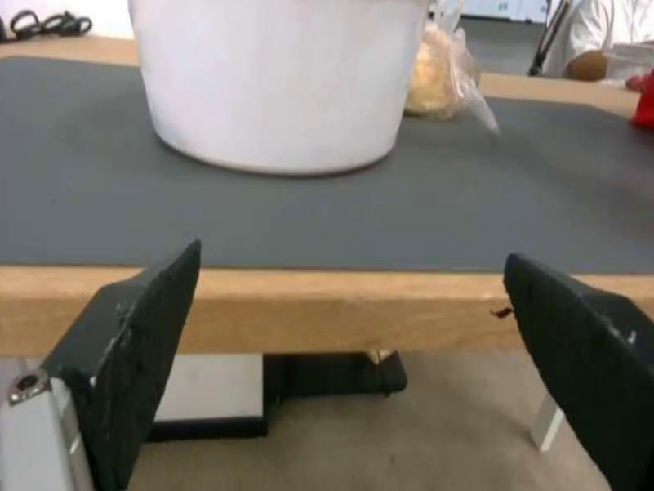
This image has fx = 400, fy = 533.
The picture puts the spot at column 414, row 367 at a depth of 137 cm.
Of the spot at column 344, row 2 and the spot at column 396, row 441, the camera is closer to the spot at column 344, row 2.
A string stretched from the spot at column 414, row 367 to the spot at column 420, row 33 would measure 119 cm.
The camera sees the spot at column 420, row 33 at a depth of 29 cm.
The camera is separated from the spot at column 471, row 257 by 22 cm.
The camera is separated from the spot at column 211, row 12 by 22 cm.
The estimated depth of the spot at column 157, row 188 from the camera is 24 cm.
